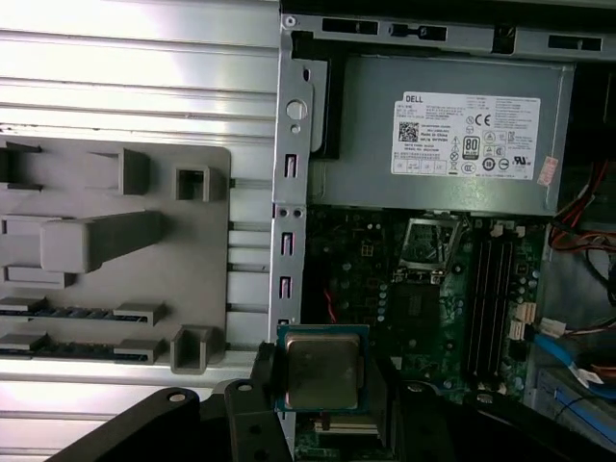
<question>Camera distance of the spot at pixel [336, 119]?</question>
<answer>18.6 cm</answer>
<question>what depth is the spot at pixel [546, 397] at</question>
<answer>36.8 cm</answer>
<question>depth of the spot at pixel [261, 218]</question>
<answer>35.8 cm</answer>
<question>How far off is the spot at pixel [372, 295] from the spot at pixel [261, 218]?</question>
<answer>12.7 cm</answer>
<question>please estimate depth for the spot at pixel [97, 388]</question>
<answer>37.4 cm</answer>
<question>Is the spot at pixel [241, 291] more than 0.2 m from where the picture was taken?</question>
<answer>yes</answer>
